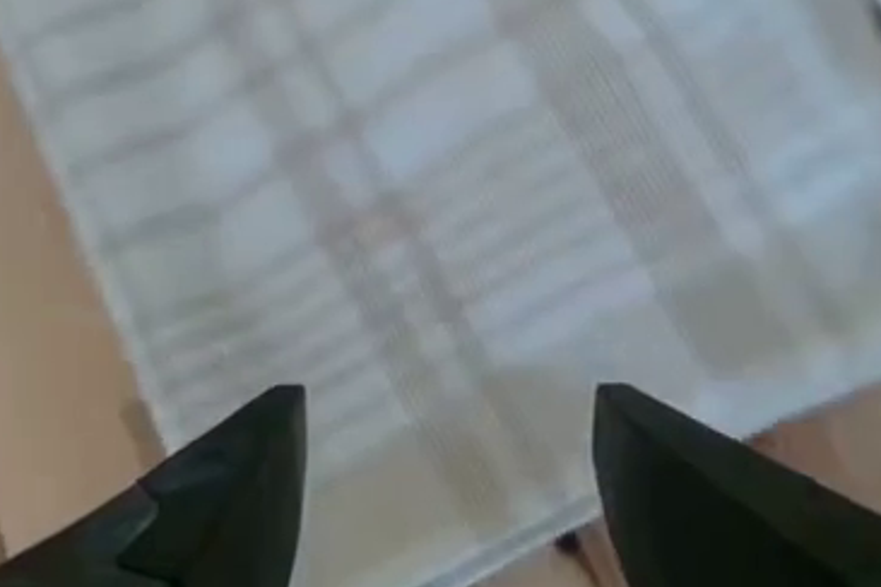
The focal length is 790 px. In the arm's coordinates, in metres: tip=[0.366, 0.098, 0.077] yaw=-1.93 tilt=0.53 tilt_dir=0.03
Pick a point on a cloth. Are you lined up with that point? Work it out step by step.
Cloth: pixel (509, 126)
Where the gripper would land: (505, 414)
Gap right in the image ~ 0.001 m
Gap up in the image ~ 0.070 m
Image right, in the arm's axes = (cos(yaw), sin(yaw)) = (cos(-1.93), sin(-1.93)) = (-0.352, -0.936)
Image up, in the arm's axes = (-sin(yaw), cos(yaw)) = (0.936, -0.352)
Move = gap right * image right + gap up * image up = 0.001 * (-0.352, -0.936) + 0.070 * (0.936, -0.352) = (0.065, -0.026) m
Target = tip + move = (0.366, 0.098) + (0.065, -0.026) = (0.431, 0.072) m
Length of the move = sqrt(0.065**2 + (-0.026)**2) = 0.070 m
Lined up (within 0.02 m)? 0.070 >= 0.02, so no
